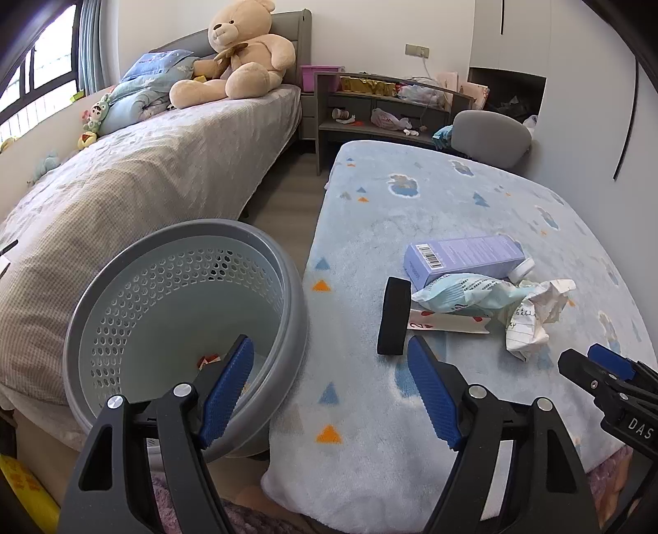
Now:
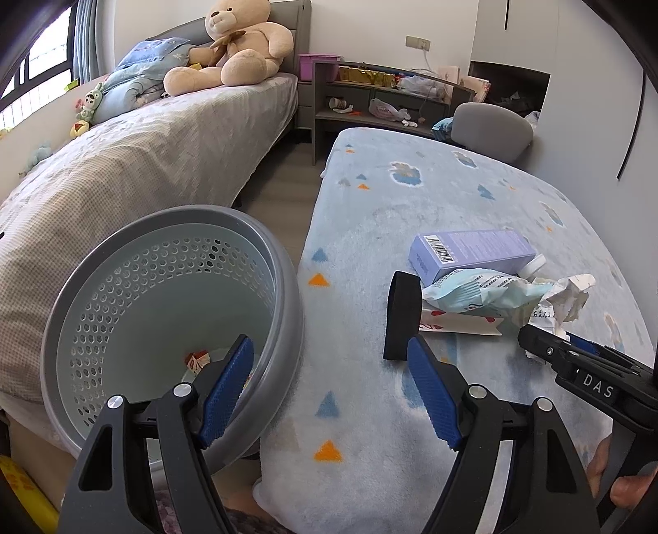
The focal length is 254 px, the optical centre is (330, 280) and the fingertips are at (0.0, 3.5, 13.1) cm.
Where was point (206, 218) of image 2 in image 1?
[217, 230]
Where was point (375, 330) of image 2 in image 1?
[371, 329]
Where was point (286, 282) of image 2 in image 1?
[292, 287]
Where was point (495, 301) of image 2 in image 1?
[480, 302]
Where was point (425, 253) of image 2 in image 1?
[416, 260]
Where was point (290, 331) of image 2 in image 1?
[296, 330]
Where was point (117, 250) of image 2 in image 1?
[134, 260]
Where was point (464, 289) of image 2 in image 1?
[449, 291]
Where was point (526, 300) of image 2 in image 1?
[510, 300]
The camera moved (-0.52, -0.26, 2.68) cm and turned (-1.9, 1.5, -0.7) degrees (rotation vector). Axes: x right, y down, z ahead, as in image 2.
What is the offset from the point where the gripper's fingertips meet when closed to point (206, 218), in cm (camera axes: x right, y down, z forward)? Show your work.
In image 1: (217, 230)
Lens distortion: too large to triangulate
Depth by eye ≈ 23.1 cm
Right of the camera ≈ -12.7 cm
Down from the camera ≈ -6.4 cm
Offset = (right, down, depth) - fingertips = (-12.7, -6.4, 23.1) - (0.0, 3.5, 13.1) = (-12.7, -9.9, 10.0) cm
Between the fingers? no
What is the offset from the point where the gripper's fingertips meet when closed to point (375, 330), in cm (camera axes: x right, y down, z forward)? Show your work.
In image 1: (371, 329)
Lens distortion: small
Without the rotation = (371, 329) rotated by (1.9, -1.5, 0.7) degrees = (363, 321)
Shift in x = 363 - 375 = -12 px
Pixels from centre = 363 - 330 = 33 px
Depth = (focal length · move right - pixels from centre · move ahead) / shift = (254 · (-0.52) - 33 · 2.68) / (-12) = (-132.08 - 88.44) / (-12) = -220.52 / (-12) = 18.4 cm
Right of the camera = (x - centre x) · depth / focal length = (375 - 330) · 18.4 / 254 = 3.3 cm
Down from the camera = (y - centre y) · depth / focal length = (330 - 280) · 18.4 / 254 = 3.6 cm
Offset = (right, down, depth) - fingertips = (3.3, 3.6, 18.4) - (0.0, 3.5, 13.1) = (3.3, 0.1, 5.3) cm
Between the fingers? no
